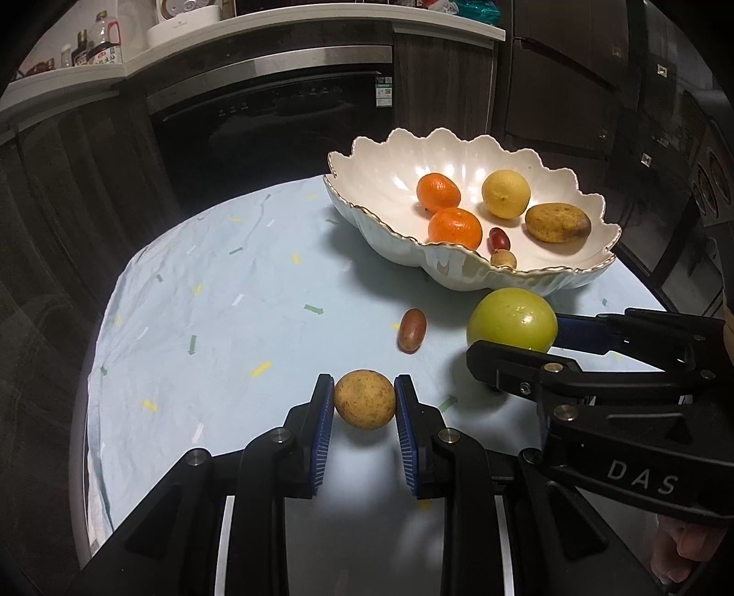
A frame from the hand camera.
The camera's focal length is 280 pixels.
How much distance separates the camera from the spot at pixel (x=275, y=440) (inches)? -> 3.0 inches from the camera.
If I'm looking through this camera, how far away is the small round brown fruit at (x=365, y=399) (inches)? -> 4.2 inches from the camera.
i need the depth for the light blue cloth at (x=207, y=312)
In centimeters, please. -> About 20.7 centimeters from the camera.
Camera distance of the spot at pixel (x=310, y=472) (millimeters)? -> It's about 69 millimeters away.
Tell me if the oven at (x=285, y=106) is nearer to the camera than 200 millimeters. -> nope
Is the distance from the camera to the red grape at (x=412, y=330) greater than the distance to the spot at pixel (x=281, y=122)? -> nope
